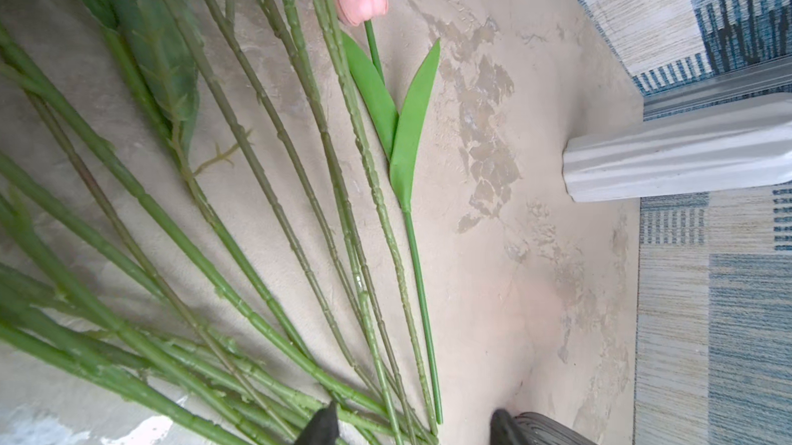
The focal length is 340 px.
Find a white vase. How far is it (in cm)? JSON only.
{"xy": [760, 140], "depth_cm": 30.1}
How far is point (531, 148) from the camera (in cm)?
37.9
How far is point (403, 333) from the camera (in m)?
0.251
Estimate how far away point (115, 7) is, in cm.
12.9
